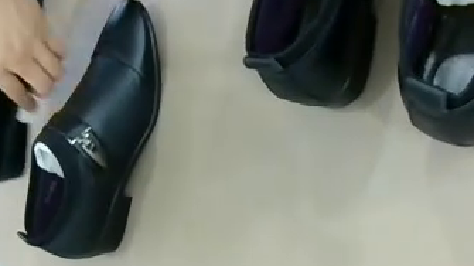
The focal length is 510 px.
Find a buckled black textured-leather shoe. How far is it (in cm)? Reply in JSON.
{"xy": [85, 152], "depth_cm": 47.8}
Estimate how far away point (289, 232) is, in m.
0.412
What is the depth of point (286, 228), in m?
0.413
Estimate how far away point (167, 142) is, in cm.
50.6
